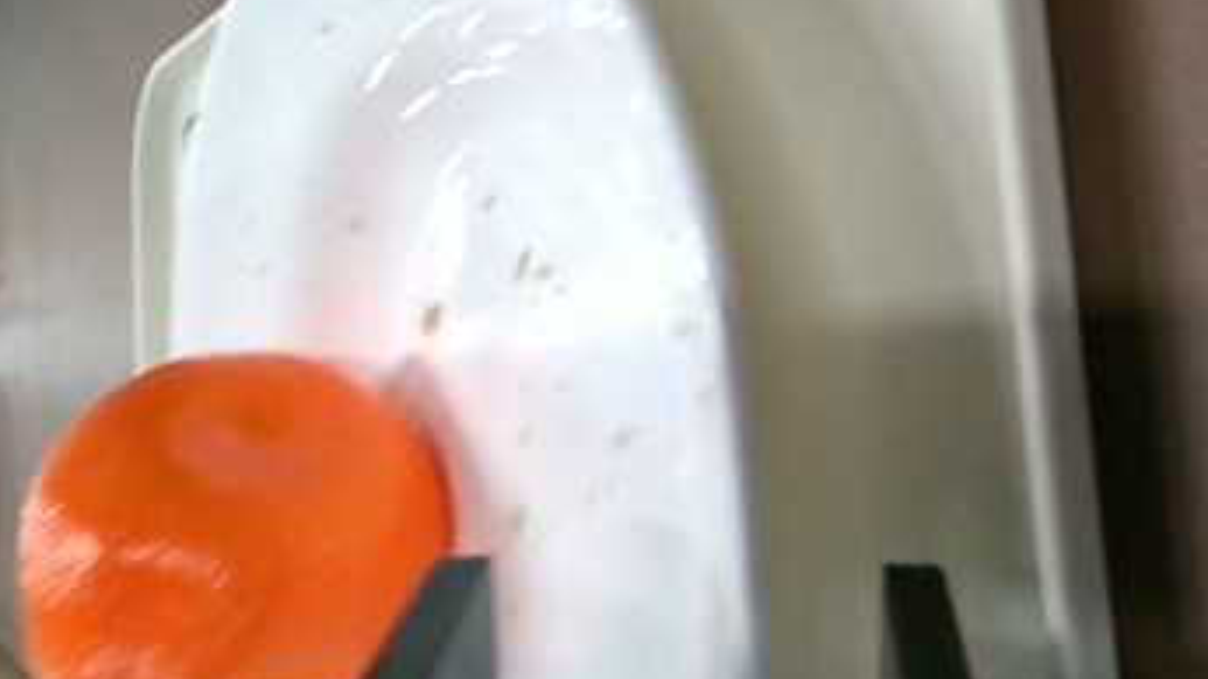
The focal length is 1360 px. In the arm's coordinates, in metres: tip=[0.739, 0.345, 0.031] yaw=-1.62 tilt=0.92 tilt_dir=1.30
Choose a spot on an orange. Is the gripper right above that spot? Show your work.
Orange: pixel (236, 523)
Where the gripper would land: (835, 602)
Gap right in the picture ≈ -0.089 m
Gap up in the picture ≈ 0.003 m
Picture right, in the arm's axes = (cos(yaw), sin(yaw)) = (cos(-1.62), sin(-1.62)) = (-0.049, -0.999)
Picture up, in the arm's axes = (-sin(yaw), cos(yaw)) = (0.999, -0.049)
Move = gap right × picture right + gap up × picture up = -0.089 × (-0.049, -0.999) + 0.003 × (0.999, -0.049) = (0.007, 0.089) m
Target = tip + move = (0.739, 0.345) + (0.007, 0.089) = (0.746, 0.434) m
Distance to move = √(0.007² + 0.089²) = 0.089 m
Lined up (within 0.02 m)? 0.089 ≥ 0.02, so no
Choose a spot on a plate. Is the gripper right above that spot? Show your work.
Plate: pixel (439, 190)
Where the gripper would land: (835, 602)
Gap right in the picture ≈ -0.099 m
Gap up in the picture ≈ 0.057 m
Picture right, in the arm's axes = (cos(yaw), sin(yaw)) = (cos(-1.62), sin(-1.62)) = (-0.049, -0.999)
Picture up, in the arm's axes = (-sin(yaw), cos(yaw)) = (0.999, -0.049)
Move = gap right × picture right + gap up × picture up = -0.099 × (-0.049, -0.999) + 0.057 × (0.999, -0.049) = (0.062, 0.096) m
Target = tip + move = (0.739, 0.345) + (0.062, 0.096) = (0.801, 0.441) m
Distance to move = √(0.062² + 0.096²) = 0.114 m
Lined up (within 0.02 m)? 0.114 ≥ 0.02, so no
